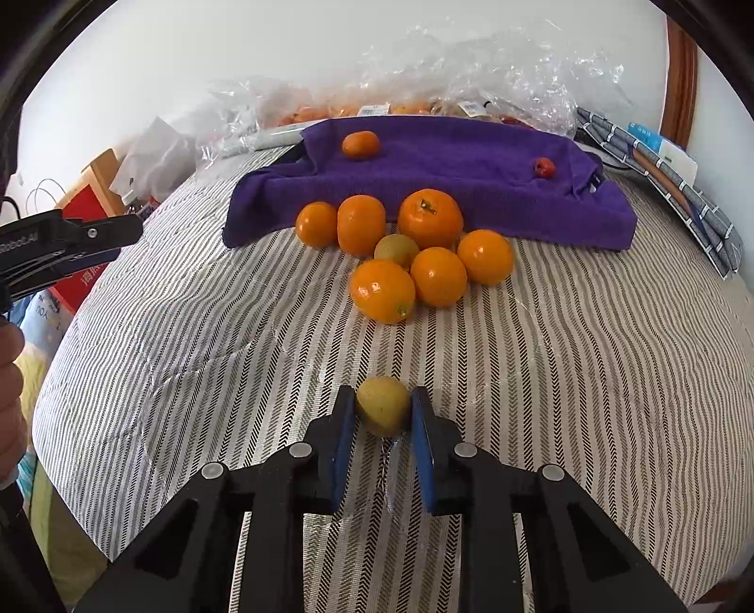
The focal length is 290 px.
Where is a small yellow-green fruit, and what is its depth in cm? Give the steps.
Location: (383, 404)
Opposite edges: (382, 436), (383, 375)
Apparent size = √((383 − 382)² + (436 − 375)²) = 61 px
Actual size ≈ 2.5 cm
Depth = focal length × actual size ÷ apparent size = 290 × 2.5 ÷ 61 = 11.9 cm
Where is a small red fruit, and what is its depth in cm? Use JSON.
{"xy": [545, 166], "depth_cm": 23.3}
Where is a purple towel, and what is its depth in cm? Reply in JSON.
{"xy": [453, 170], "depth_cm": 25.0}
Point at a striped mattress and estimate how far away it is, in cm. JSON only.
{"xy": [589, 377], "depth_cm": 12.1}
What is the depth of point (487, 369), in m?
0.133
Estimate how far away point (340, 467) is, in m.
0.077
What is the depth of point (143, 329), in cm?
17.1
